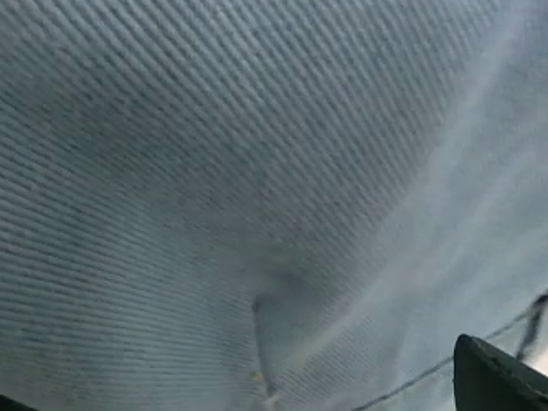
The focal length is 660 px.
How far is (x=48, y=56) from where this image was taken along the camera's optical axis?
0.222ft

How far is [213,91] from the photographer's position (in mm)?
76

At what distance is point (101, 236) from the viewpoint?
8.3cm

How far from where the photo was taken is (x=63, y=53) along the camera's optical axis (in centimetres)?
6.8

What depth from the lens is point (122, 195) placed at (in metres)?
0.082

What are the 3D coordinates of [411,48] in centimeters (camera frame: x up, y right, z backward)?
(2.0, 1.8, -8.6)

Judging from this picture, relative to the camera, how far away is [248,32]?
74mm

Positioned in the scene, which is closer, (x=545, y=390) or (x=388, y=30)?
(x=388, y=30)

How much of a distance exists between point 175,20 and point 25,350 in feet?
0.155

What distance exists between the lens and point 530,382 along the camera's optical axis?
0.110m

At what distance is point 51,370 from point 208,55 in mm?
49

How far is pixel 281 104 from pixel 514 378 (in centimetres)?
6.6

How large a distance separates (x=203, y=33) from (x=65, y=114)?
17 mm

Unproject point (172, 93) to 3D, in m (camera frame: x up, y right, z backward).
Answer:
(0.012, -0.011, -0.074)

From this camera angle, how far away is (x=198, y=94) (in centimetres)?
7.5

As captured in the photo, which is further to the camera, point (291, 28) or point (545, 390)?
point (545, 390)

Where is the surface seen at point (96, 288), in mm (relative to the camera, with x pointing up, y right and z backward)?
(-11, -23, -86)

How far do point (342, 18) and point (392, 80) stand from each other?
1.2 cm

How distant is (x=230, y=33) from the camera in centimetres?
7.4
